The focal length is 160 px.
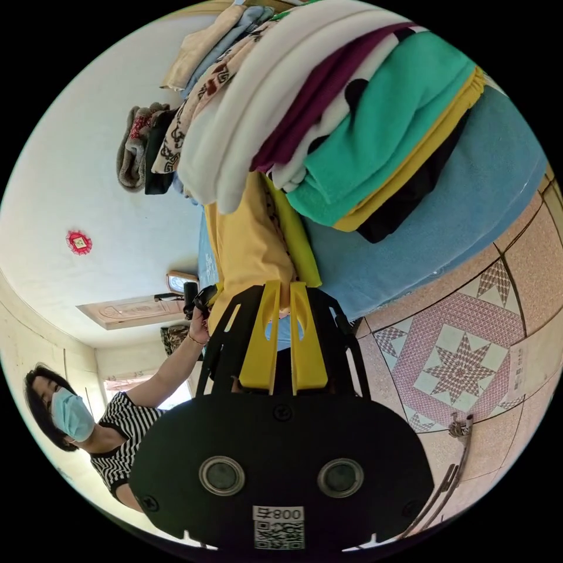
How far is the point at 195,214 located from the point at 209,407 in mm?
1589

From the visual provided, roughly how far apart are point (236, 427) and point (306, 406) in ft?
0.08

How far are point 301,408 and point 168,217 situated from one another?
63.70 inches

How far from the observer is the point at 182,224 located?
4.190 ft

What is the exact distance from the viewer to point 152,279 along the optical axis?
166.8 centimetres

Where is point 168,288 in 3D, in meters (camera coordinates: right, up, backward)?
(-1.640, -0.027, -1.989)

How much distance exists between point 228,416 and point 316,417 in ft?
0.10

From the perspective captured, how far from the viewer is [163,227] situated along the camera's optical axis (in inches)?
46.91

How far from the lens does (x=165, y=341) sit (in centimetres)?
300.4

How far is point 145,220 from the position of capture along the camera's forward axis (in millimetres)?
1025

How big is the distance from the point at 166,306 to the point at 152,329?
0.99m

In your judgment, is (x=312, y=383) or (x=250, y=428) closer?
(x=250, y=428)

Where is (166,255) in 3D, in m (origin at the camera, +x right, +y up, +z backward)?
(-1.279, 0.334, -1.490)

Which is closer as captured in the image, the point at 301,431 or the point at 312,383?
the point at 301,431

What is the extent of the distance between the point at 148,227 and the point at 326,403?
1707 millimetres

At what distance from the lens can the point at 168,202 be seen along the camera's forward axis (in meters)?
1.02

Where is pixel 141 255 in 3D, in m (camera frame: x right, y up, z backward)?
(-1.484, 0.320, -1.295)

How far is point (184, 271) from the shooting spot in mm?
1834

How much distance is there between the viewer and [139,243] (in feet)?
3.85

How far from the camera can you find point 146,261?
1401 mm
